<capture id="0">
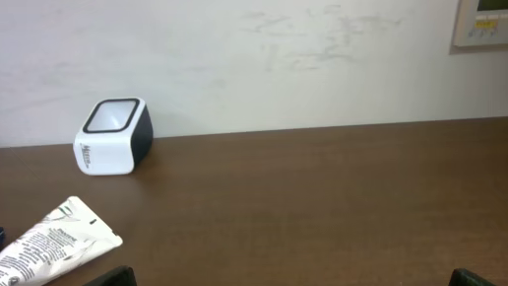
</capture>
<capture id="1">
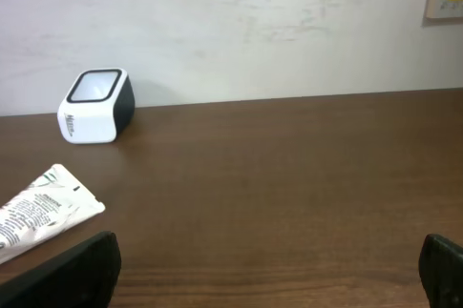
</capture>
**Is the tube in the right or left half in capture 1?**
Left

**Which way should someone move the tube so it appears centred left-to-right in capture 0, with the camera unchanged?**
Right

